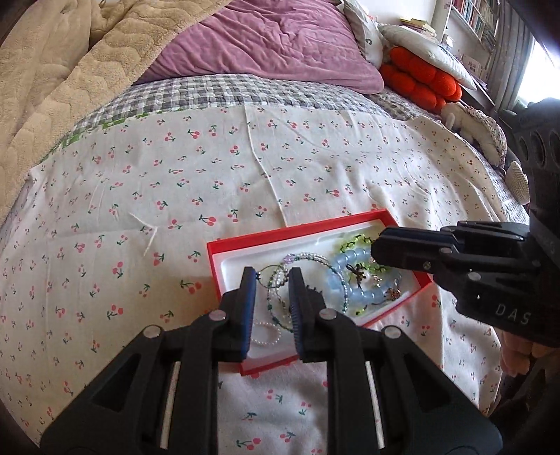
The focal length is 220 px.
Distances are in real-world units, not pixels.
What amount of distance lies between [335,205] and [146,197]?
0.221 metres

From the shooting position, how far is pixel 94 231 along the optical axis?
178 millimetres

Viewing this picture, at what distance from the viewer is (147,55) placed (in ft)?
1.030

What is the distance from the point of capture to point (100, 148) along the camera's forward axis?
0.232 m

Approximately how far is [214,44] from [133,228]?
48.3 centimetres

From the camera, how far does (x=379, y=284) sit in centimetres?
16.4

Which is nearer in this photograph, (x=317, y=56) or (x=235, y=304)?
(x=235, y=304)

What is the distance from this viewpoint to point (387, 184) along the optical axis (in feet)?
1.006

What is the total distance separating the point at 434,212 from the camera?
29.0cm

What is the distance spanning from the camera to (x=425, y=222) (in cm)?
25.3

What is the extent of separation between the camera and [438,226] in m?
0.276

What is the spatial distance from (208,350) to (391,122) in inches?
21.15

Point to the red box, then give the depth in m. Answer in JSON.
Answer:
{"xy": [301, 233], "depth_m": 0.175}

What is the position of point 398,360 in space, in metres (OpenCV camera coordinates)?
(0.041, 0.045, 0.050)

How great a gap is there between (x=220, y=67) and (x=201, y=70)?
0.048 meters

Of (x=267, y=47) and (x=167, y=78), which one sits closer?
(x=167, y=78)

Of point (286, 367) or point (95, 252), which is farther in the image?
point (95, 252)

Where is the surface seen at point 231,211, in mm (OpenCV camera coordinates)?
(-43, -10, 233)

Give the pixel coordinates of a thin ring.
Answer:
[268,274]
